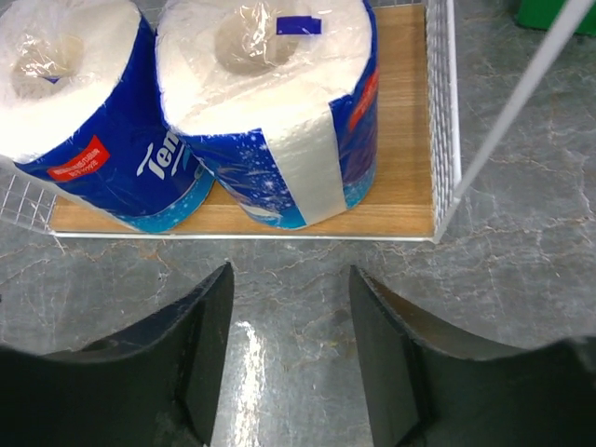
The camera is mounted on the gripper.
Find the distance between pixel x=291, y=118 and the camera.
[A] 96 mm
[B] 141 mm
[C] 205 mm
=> [B] 141 mm
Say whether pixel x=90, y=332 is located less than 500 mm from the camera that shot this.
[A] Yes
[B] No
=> [A] Yes
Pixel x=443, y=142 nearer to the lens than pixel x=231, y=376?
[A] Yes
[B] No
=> [A] Yes
